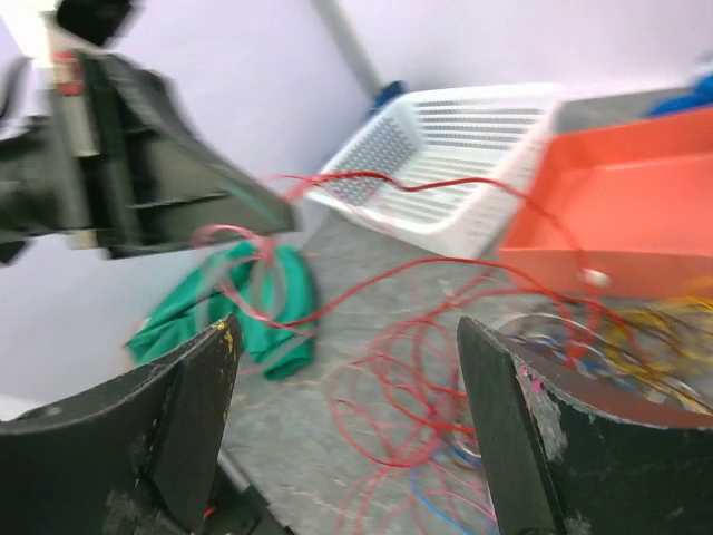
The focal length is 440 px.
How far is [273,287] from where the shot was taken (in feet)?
2.219

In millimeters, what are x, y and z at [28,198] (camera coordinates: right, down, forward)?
(-170, -36, 224)

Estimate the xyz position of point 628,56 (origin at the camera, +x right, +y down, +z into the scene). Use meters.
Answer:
(0.384, -0.296, 0.601)

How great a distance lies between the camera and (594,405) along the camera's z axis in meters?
0.076

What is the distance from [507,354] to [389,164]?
2.327 feet

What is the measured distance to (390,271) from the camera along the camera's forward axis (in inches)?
24.93

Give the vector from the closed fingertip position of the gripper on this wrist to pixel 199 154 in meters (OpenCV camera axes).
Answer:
(-0.076, -0.078, 0.070)

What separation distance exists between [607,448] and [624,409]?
13 mm

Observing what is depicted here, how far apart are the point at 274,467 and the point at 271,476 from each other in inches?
0.41

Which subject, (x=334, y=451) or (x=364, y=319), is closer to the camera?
(x=334, y=451)

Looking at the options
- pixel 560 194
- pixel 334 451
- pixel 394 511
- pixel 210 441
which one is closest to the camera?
pixel 210 441

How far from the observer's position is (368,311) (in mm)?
602

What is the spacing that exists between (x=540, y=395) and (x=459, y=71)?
0.828 m

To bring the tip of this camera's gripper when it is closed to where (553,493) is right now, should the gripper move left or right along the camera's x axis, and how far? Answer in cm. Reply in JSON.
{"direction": "right", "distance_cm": 3.9}

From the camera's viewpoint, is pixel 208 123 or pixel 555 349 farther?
pixel 208 123

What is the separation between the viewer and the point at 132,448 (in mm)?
76

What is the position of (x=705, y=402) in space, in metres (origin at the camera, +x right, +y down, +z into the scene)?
(0.264, 0.101, 0.324)

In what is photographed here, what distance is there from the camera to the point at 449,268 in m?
0.572

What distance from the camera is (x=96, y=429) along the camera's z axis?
0.066 meters

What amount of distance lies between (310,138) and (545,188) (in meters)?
0.516

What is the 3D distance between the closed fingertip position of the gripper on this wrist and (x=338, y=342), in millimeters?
451

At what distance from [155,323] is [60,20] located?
541 mm

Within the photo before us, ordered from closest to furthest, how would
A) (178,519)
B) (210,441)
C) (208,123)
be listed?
1. (178,519)
2. (210,441)
3. (208,123)

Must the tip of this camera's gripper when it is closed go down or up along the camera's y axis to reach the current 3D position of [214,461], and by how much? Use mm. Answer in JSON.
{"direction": "down", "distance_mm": 33}

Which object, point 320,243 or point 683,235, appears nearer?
point 683,235

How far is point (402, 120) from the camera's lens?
0.774 metres

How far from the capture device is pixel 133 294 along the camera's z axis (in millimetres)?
735
